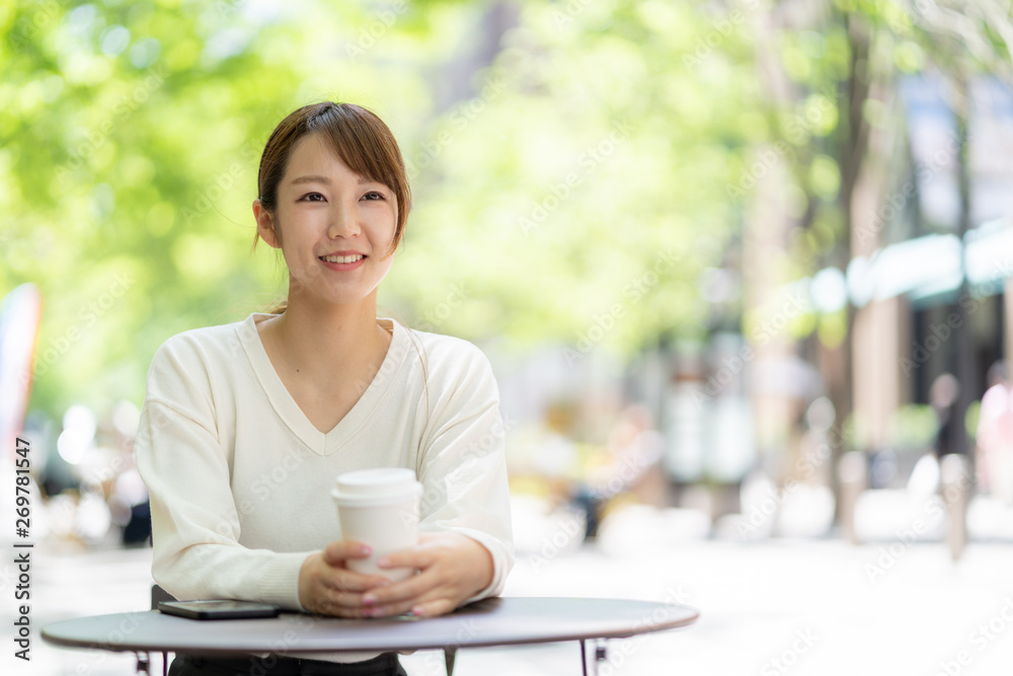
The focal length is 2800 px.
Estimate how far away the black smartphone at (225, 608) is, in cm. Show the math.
Opposite edges: (157, 609), (278, 609)
True size parallel to the image plane ≈ 12.6 cm
Apparent size = 278 − 157 = 121 px
Distance from the camera = focal length × true size / apparent size = 2800 × 12.6 / 121 = 291.6 cm
